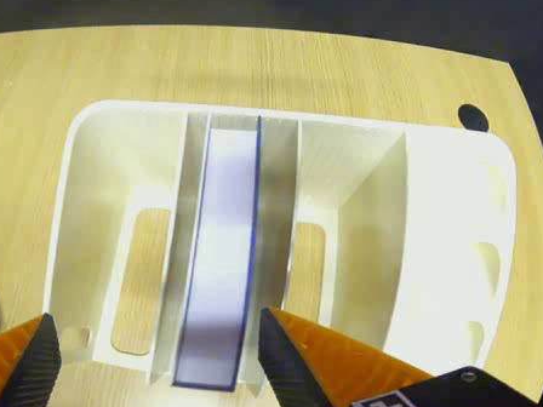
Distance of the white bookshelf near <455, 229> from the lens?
That's 11.0 inches.
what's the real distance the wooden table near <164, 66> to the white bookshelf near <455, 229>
approx 17.3 inches
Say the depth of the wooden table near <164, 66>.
19.8 inches.
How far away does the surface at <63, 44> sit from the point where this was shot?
It's roughly 19.8 inches from the lens.
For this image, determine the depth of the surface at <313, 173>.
Somewhere near 13.9 inches.
